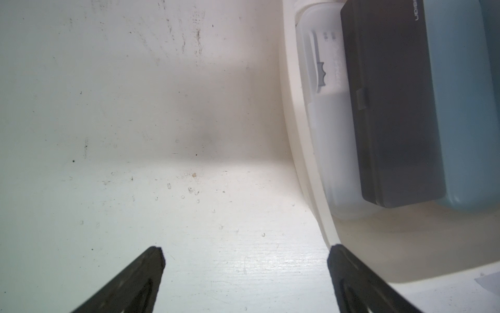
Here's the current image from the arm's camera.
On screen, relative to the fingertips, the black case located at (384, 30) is higher.
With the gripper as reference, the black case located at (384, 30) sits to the right.
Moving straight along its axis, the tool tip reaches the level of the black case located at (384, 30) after 13 cm.
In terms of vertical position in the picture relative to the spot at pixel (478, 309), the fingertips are further up.
